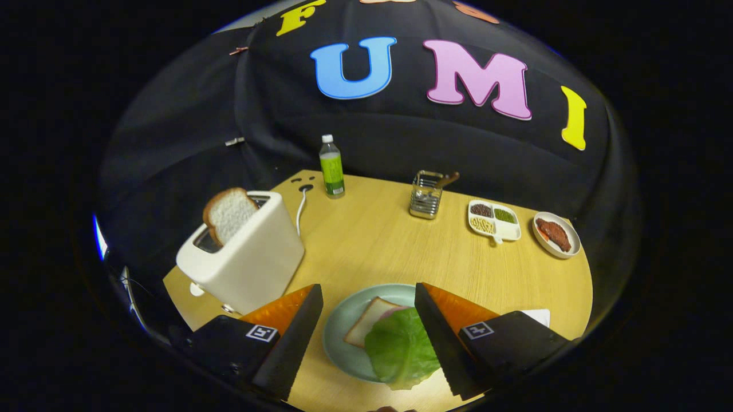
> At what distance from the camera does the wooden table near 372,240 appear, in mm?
That's 430 mm.
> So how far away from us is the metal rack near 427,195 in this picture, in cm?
45.7 cm.
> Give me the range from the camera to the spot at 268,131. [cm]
Close to 74.8 cm.
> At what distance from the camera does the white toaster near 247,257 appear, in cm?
I'd estimate 21.0 cm.
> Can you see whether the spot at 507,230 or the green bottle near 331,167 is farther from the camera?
I think the green bottle near 331,167.
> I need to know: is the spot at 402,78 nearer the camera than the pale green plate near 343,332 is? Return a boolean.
false
